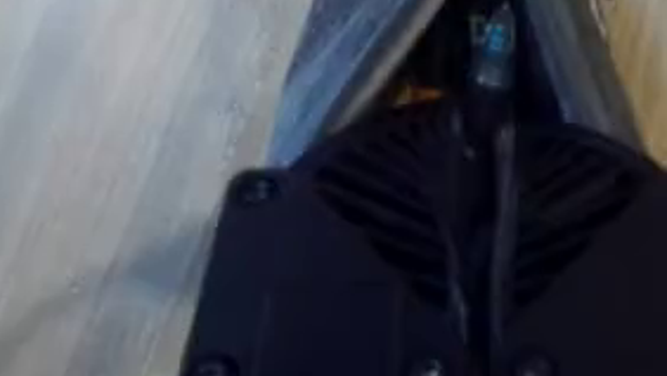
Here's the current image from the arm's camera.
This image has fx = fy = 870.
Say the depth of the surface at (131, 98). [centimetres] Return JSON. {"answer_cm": 28.8}
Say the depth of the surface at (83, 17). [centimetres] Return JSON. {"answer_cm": 28.9}
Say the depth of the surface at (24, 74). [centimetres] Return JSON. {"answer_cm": 29.0}
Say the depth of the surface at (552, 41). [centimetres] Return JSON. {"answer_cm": 19.4}
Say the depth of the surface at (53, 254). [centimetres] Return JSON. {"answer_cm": 28.9}
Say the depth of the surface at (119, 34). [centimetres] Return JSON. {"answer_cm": 28.8}
